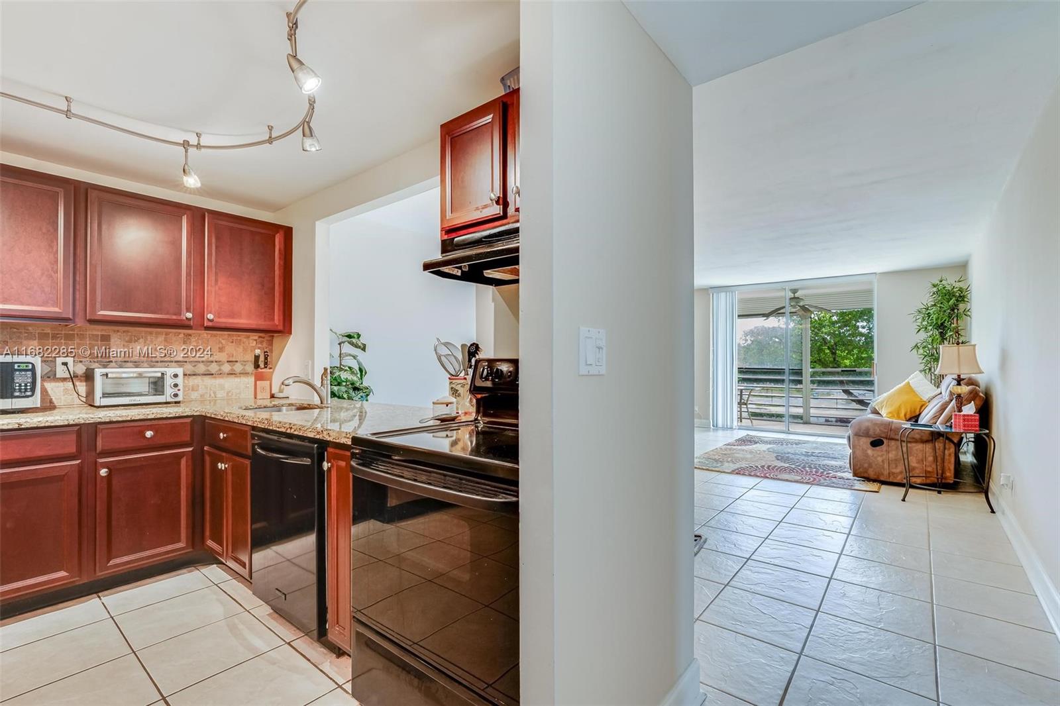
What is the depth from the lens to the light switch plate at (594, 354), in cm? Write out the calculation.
Edges: (592, 328), (592, 375)
Actual size across the view ≈ 11.9 cm
Size in pixels = 375 − 328 = 47 px
Focal length ≈ 480 px
Distance from the camera = focal length × actual size ÷ size in pixels = 480 × 11.9 ÷ 47 = 121.5 cm
